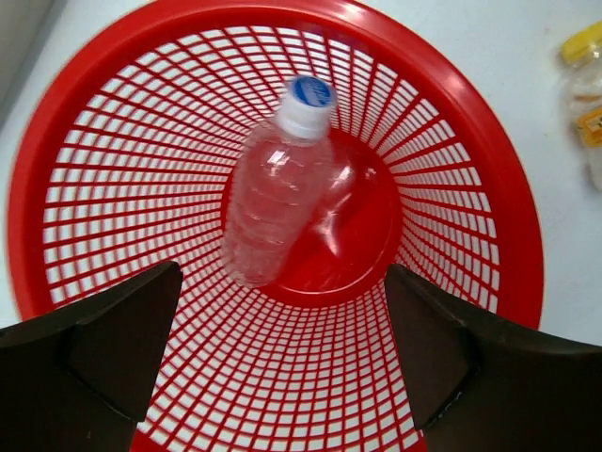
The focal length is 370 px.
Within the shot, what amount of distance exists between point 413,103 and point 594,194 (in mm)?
265

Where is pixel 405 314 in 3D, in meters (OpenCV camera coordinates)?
(0.037, 0.028, 0.121)

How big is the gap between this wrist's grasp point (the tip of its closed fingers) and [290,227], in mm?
192

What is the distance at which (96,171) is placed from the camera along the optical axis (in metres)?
0.220

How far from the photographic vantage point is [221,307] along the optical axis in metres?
0.325

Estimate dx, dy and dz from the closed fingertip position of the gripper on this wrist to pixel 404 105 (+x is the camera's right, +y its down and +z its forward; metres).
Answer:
(0.059, -0.077, 0.030)

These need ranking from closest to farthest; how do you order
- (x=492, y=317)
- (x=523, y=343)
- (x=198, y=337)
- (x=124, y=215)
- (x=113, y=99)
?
1. (x=523, y=343)
2. (x=492, y=317)
3. (x=113, y=99)
4. (x=124, y=215)
5. (x=198, y=337)

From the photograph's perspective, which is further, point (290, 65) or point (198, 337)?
point (198, 337)

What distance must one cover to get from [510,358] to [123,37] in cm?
18.2

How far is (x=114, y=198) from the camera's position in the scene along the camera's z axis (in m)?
0.242

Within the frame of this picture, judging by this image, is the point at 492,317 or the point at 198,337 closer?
the point at 492,317

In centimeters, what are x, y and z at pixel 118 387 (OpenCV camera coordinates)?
(-4.8, 4.3, 10.0)

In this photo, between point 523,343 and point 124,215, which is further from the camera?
point 124,215

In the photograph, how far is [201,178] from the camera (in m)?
0.321

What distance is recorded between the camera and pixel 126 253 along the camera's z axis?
10.06 inches

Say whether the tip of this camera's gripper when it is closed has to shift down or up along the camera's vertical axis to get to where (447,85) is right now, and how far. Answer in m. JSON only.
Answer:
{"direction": "up", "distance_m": 0.073}

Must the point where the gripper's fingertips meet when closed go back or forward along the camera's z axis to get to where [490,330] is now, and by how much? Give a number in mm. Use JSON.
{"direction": "back", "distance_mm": 71}

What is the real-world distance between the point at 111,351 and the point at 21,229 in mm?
128

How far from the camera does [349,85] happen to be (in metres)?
0.205

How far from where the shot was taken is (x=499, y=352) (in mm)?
65

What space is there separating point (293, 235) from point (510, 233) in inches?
8.75

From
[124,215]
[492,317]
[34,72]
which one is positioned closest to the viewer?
[492,317]

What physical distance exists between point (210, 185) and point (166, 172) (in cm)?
5.9

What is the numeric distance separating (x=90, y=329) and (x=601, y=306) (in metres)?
0.421

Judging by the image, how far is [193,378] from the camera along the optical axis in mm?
257

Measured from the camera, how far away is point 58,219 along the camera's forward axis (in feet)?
0.669

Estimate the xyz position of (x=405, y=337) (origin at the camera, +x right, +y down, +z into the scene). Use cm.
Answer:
(3.7, 3.5, 12.0)
